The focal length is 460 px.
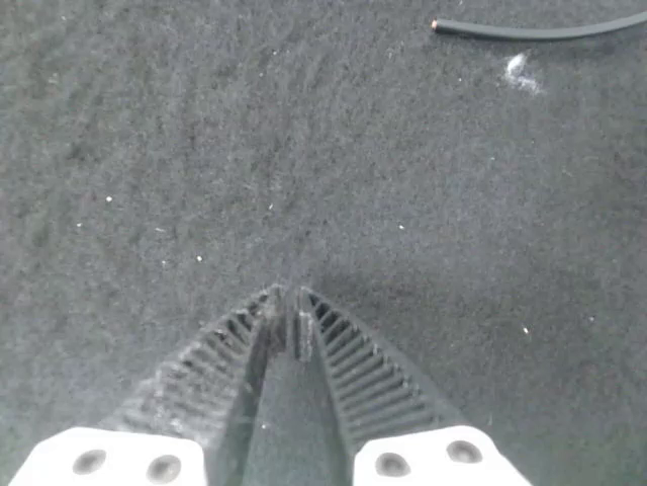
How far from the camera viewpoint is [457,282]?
137mm

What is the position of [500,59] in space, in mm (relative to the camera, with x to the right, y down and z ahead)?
(55, -53, 140)

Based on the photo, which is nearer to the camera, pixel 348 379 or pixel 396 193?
pixel 348 379

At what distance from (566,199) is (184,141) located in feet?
0.38

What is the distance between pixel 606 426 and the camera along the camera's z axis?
13.3 cm

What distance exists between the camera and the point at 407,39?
14.1cm

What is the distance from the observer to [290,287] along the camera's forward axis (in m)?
0.14

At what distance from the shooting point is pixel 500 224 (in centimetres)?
13.8

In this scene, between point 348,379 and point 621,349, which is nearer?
point 348,379

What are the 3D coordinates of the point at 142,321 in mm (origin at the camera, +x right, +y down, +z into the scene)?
(-53, 26, 138)

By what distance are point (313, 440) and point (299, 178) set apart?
7.7cm

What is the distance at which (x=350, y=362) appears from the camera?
0.328ft

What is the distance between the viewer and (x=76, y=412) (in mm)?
137

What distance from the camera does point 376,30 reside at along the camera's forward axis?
14.1 cm

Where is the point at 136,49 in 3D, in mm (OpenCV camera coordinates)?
(-56, -58, 143)

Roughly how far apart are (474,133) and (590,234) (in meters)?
0.05

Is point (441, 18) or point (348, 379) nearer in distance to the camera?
point (348, 379)

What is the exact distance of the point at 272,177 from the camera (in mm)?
141

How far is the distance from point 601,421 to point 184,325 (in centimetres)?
12.5

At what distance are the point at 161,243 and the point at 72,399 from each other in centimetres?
5.3

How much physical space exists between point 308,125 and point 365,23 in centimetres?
3.6
